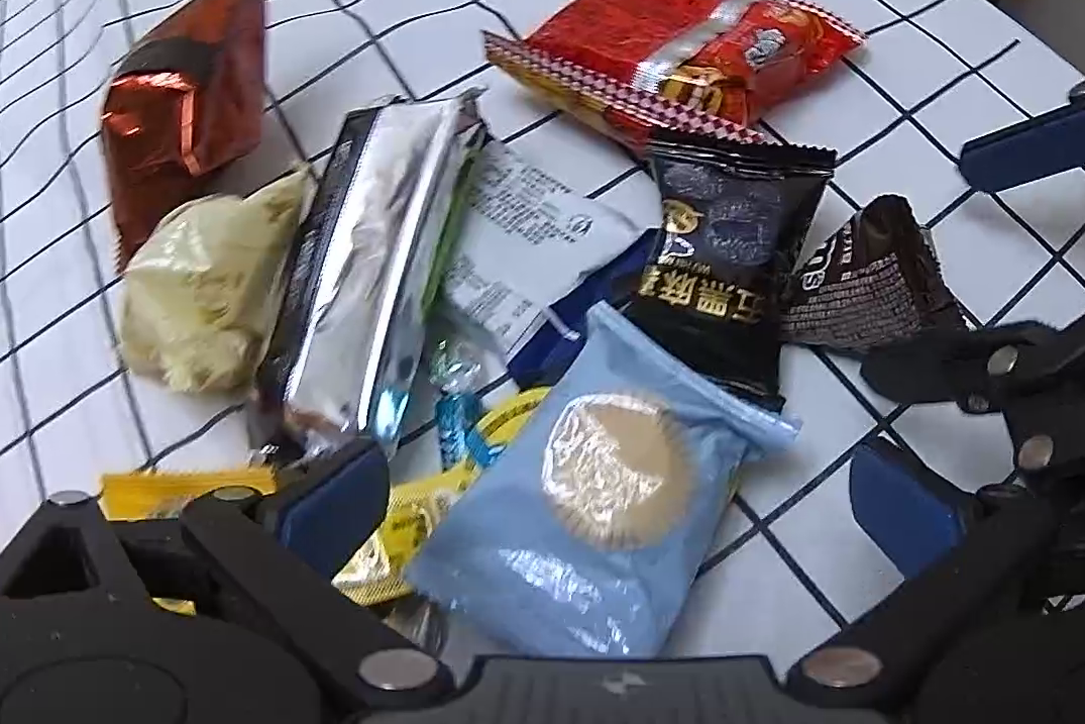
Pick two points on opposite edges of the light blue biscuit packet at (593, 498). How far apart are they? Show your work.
Real size ≈ 5.1 cm
Opposite edges: (509, 445), (697, 565)
Size in pixels = √((697 − 509)² + (565 − 445)²) = 223 px
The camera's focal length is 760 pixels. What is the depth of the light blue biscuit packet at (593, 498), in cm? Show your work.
Distance = focal length × real size / size in pixels = 760 × 5.1 / 223 = 17.4 cm
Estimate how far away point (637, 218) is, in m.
0.239
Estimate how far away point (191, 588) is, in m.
0.081
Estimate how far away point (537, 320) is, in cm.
20.4
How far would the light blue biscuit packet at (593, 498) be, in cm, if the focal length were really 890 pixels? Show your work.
Distance = focal length × real size / size in pixels = 890 × 5.1 / 223 = 20.4 cm
